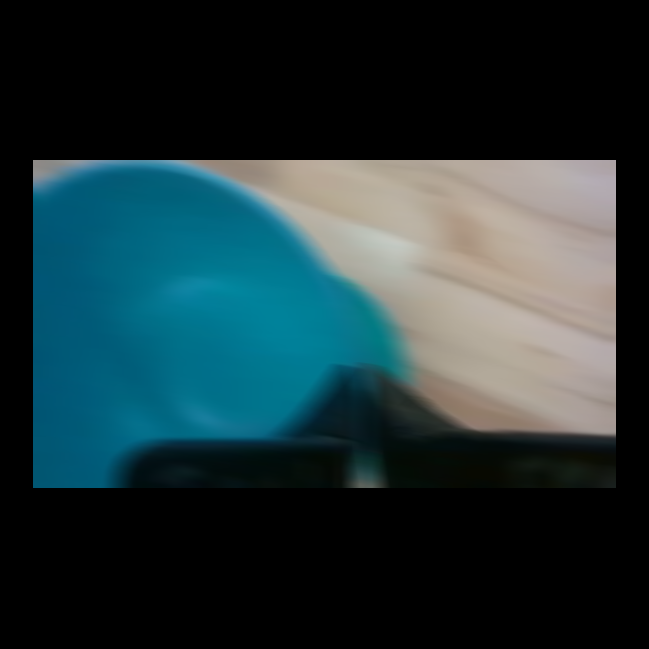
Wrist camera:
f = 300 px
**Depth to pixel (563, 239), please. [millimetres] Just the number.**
227

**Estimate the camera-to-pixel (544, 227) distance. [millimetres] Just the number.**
230

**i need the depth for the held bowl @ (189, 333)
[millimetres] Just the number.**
152

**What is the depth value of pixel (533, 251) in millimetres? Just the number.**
232

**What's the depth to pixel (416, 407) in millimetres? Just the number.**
72

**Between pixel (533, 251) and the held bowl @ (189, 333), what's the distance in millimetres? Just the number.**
256

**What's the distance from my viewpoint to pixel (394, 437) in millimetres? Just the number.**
63

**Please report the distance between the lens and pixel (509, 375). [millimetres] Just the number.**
239

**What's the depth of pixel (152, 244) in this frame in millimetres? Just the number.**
128

